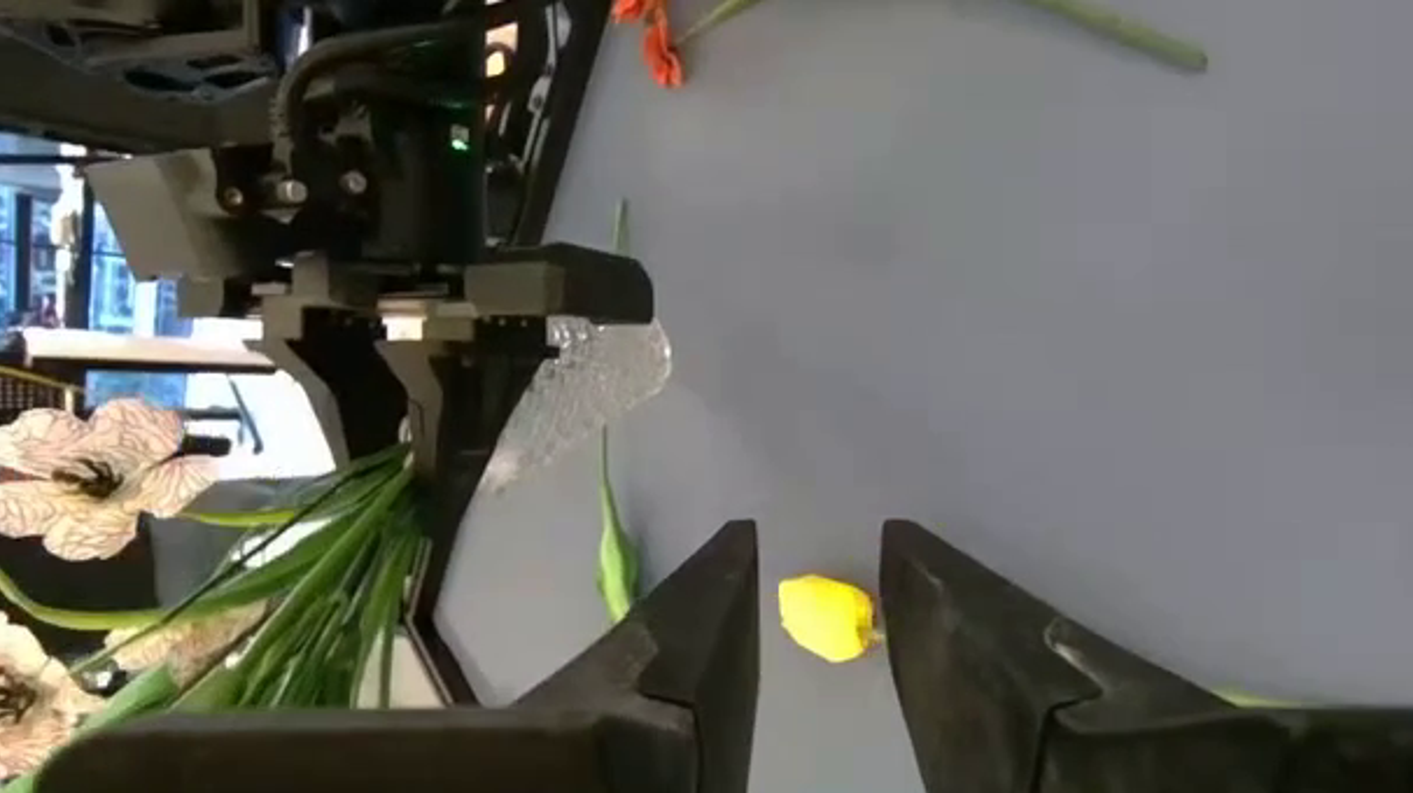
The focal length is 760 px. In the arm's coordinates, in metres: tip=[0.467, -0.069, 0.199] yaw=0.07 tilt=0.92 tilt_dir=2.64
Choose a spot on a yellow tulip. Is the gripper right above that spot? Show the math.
Yellow tulip: pixel (826, 616)
Where the gripper would land: (1228, 523)
Error right in the image: about -0.144 m
Error up in the image: about -0.041 m
Image right, in the arm's axes = (cos(yaw), sin(yaw)) = (cos(0.07), sin(0.07)) = (0.998, 0.070)
Image up, in the arm's axes = (-sin(yaw), cos(yaw)) = (-0.070, 0.998)
Move = error right * image right + error up * image up = -0.144 * (0.998, 0.070) + (-0.041) * (-0.070, 0.998) = (-0.141, -0.051) m
Target = tip + move = (0.467, -0.069) + (-0.141, -0.051) = (0.326, -0.120) m
Distance to move = sqrt((-0.141)^2 + (-0.051)^2) = 0.150 m
Lined up (within 0.02 m)? 0.150 >= 0.02, so no
